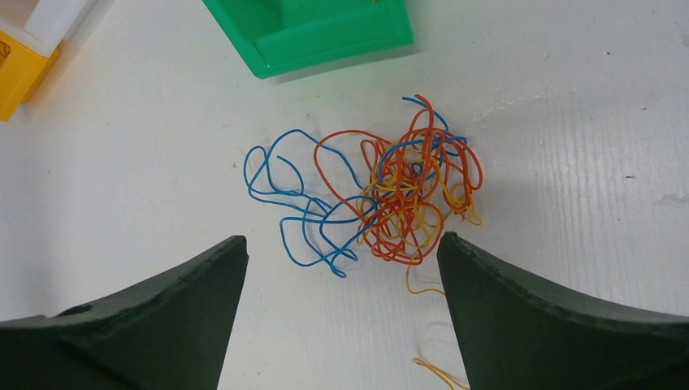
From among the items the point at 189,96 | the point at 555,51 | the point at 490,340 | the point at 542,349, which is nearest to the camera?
the point at 542,349

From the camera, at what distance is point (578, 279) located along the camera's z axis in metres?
0.21

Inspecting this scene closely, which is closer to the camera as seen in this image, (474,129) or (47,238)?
(474,129)

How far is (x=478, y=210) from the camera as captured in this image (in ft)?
0.76

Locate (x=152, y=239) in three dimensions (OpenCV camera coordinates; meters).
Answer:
(-0.204, 0.043, 0.368)

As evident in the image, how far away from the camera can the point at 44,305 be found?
0.47 metres

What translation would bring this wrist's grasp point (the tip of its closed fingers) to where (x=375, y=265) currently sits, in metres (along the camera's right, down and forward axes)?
(0.024, 0.033, 0.115)

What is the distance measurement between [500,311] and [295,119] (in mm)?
231

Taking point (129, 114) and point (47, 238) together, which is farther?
point (47, 238)

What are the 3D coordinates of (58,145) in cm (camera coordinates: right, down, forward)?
(-35.4, -6.6, 42.8)

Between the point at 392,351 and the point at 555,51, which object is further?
the point at 392,351

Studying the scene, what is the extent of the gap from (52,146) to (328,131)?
389 millimetres

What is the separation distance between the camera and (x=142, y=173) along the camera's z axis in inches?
14.46

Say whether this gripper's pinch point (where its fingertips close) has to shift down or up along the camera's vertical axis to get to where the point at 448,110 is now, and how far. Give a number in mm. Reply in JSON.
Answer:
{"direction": "up", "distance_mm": 77}

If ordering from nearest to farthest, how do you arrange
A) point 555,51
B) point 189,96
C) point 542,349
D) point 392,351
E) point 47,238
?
point 542,349 → point 555,51 → point 392,351 → point 189,96 → point 47,238

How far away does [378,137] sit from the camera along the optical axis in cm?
25.4

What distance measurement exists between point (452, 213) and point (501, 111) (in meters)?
0.07

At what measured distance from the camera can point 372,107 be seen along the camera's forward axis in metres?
0.26

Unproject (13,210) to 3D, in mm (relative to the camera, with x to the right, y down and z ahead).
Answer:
(-465, 17, 487)

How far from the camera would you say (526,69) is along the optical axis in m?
0.21

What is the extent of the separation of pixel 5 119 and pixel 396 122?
0.48m

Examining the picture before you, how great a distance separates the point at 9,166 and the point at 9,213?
6.7 cm

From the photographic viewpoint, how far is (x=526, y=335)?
3.07 inches

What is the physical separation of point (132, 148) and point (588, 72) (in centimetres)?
40.7

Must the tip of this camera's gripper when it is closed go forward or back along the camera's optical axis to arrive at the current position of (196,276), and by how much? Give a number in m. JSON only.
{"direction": "back", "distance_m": 0.051}

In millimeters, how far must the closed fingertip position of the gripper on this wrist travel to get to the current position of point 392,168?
93

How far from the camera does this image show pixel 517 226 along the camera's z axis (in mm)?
222
